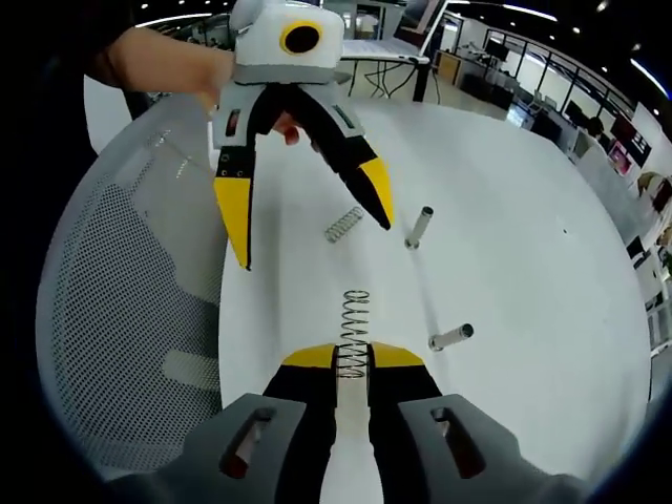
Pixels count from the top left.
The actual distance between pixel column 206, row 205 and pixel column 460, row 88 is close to 542.5 centimeters.
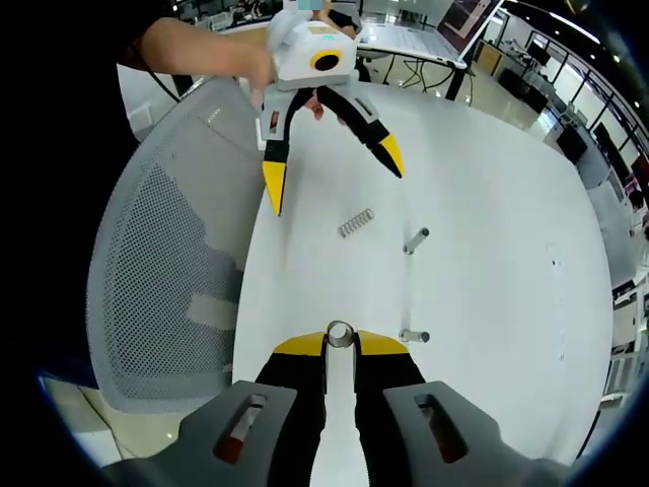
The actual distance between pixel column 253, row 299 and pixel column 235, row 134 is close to 24.4 centimeters.
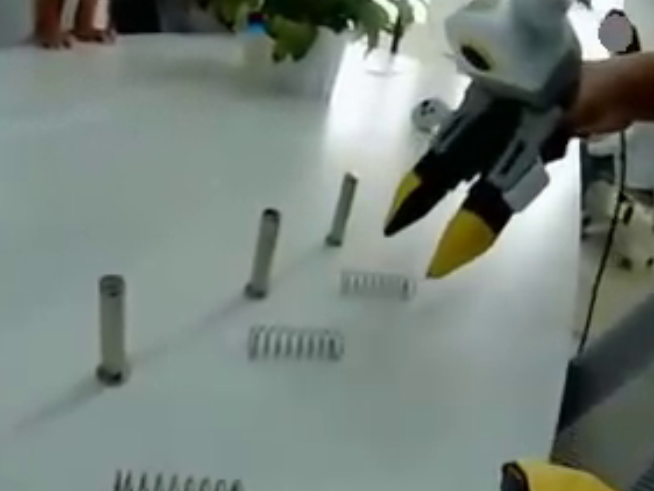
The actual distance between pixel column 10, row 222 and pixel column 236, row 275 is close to 17.7 centimeters.
